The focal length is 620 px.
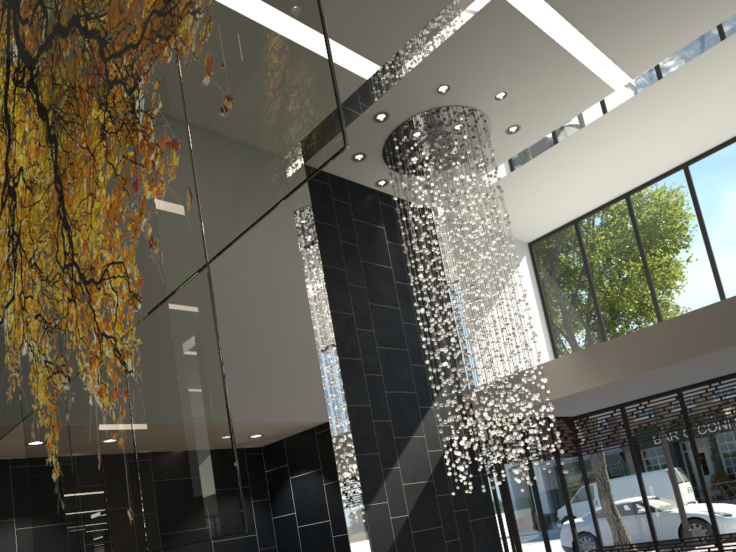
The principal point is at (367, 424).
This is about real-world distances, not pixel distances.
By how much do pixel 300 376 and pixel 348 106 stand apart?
9.42 ft

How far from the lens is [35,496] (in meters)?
2.16

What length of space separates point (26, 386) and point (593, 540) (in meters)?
9.24

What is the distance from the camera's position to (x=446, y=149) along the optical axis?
683 centimetres

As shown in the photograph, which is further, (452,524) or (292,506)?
(452,524)

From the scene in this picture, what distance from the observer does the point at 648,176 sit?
916cm

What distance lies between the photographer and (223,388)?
4.16ft

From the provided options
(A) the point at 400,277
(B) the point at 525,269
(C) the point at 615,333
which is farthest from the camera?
(B) the point at 525,269

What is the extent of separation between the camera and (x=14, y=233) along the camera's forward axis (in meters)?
2.29

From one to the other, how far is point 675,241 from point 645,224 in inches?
21.7

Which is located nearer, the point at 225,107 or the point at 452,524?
the point at 225,107

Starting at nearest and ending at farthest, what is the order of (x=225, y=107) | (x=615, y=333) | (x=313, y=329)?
(x=225, y=107), (x=313, y=329), (x=615, y=333)

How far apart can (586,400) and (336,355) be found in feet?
12.4

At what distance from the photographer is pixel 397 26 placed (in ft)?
18.2

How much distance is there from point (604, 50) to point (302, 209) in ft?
11.6

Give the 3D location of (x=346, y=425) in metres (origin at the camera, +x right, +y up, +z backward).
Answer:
(-0.23, 0.00, -6.80)

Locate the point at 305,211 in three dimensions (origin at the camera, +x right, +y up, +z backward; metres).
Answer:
(-0.72, 2.46, -7.16)

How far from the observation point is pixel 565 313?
33.9 feet

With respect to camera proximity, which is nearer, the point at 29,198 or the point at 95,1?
the point at 95,1

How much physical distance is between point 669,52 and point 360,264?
3.97 m

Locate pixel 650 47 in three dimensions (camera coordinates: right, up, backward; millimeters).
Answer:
(2919, 3902, -6413)

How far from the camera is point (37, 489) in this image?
2.14 m

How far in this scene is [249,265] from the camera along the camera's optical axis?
21.0 ft
